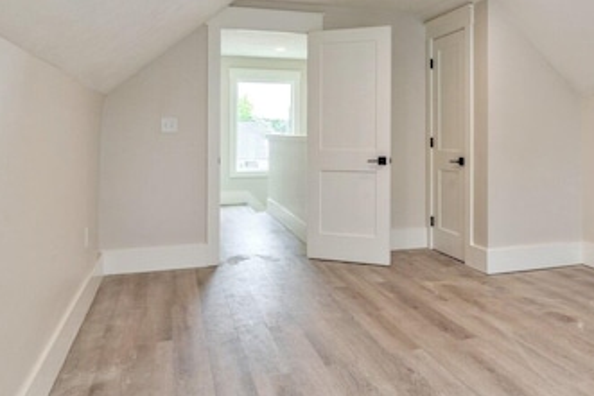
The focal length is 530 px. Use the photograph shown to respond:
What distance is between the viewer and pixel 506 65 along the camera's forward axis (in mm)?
3839

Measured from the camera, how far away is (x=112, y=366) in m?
2.54

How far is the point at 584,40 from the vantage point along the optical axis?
11.1 feet

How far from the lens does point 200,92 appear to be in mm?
4225

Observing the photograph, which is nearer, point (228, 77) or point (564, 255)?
point (564, 255)

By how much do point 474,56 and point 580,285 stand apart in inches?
75.1

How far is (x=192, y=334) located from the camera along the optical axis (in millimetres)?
2895

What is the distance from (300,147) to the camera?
5.63 meters

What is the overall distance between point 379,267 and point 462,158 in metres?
1.12

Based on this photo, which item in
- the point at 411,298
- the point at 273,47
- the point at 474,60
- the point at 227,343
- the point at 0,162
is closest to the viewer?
the point at 0,162

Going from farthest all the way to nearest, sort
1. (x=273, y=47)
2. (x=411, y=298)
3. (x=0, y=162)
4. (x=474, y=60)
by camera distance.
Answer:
(x=273, y=47) > (x=474, y=60) > (x=411, y=298) > (x=0, y=162)

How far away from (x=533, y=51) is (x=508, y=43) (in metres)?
0.23

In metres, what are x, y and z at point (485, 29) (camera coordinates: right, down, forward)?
(1.44, -1.29, 3.84)

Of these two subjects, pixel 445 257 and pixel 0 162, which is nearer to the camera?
pixel 0 162

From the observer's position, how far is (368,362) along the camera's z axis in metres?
2.40

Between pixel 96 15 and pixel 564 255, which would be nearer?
pixel 96 15

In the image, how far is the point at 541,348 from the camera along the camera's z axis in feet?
8.06

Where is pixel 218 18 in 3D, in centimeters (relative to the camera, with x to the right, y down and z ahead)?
(-58, -139, 421)

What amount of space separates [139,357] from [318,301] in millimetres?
1127

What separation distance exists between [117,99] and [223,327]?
6.70 feet

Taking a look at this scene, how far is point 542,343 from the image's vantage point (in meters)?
2.52

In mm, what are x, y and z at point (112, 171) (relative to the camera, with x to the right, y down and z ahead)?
(-1315, -205, 4163)

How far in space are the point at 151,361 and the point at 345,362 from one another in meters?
0.88
